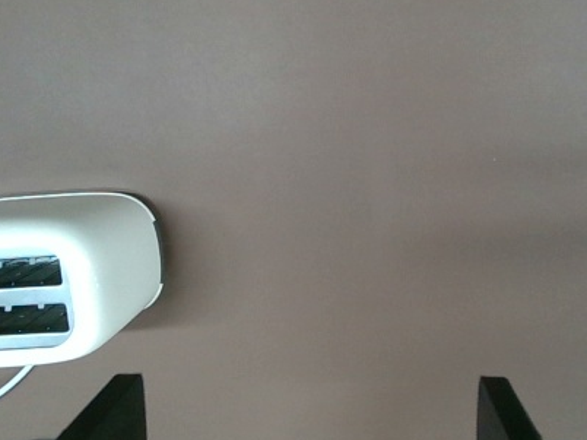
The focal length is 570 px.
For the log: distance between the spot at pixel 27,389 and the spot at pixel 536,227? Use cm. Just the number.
61.7

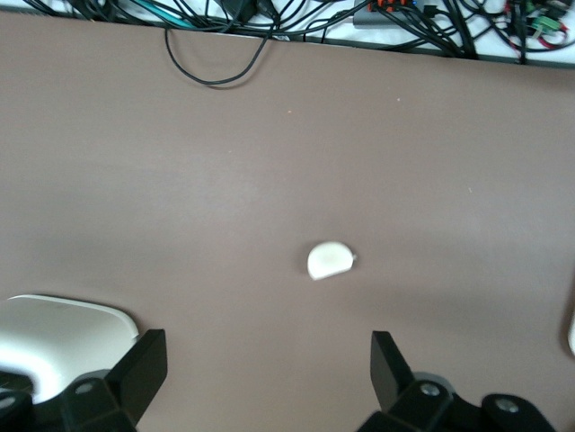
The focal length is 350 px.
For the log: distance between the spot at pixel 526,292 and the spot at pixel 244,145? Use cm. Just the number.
44.5

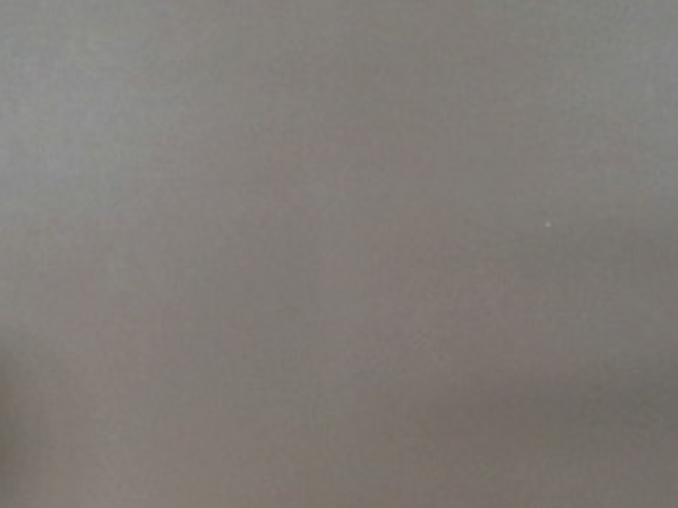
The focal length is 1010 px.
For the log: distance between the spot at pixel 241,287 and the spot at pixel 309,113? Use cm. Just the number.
10.8

